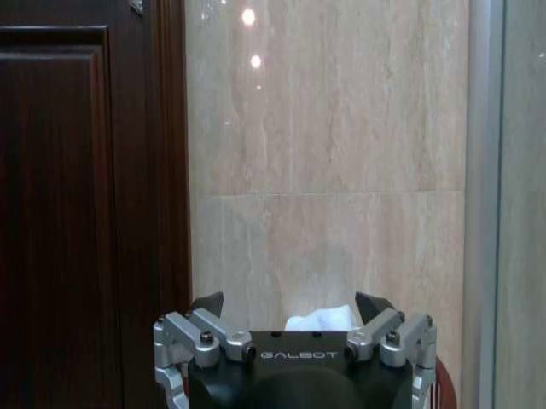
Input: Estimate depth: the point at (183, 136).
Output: 465 millimetres.
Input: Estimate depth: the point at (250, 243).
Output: 493 millimetres.
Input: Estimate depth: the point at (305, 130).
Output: 489 millimetres.
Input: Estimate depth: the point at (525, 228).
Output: 508 millimetres.
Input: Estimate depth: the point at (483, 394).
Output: 474 millimetres.
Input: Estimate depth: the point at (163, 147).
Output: 469 millimetres.
